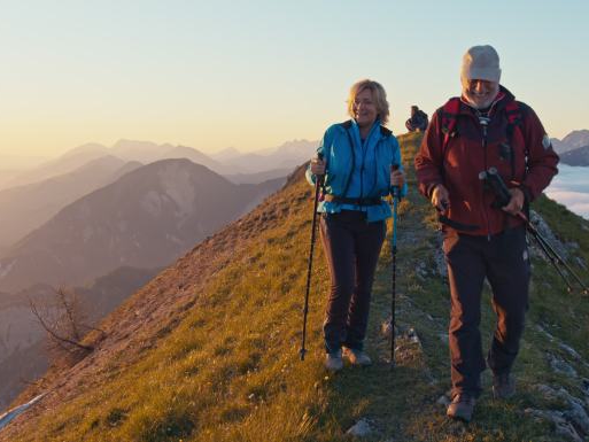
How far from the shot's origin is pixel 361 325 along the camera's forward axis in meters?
7.72

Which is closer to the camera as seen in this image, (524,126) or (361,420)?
(524,126)

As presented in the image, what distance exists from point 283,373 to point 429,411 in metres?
2.67

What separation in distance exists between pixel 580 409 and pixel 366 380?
9.79ft

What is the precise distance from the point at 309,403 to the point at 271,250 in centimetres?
1192

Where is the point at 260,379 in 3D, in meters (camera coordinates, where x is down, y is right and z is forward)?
(2.67, -0.57, 8.49)

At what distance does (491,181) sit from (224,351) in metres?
7.49

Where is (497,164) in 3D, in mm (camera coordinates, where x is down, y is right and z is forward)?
(-639, 2305, 5527)

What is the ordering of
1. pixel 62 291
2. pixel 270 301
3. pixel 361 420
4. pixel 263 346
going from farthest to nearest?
1. pixel 62 291
2. pixel 270 301
3. pixel 263 346
4. pixel 361 420

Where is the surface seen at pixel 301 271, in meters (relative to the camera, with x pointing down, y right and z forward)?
(1.51, 0.22, 14.94)

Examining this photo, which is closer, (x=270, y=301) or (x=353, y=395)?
(x=353, y=395)

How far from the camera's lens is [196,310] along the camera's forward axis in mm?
16593

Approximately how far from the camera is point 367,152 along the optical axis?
715 centimetres

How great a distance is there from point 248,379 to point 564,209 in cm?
2157

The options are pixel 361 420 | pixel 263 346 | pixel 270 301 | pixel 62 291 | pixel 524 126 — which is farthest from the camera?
pixel 62 291

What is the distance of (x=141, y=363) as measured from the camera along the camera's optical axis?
13.9m

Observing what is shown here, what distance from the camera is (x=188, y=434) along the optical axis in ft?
25.7

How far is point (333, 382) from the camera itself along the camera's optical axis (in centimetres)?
753

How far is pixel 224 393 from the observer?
875 cm

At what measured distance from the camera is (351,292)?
23.6 feet

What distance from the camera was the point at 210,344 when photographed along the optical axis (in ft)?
38.7

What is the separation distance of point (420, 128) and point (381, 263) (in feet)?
60.8

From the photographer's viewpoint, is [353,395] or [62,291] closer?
[353,395]
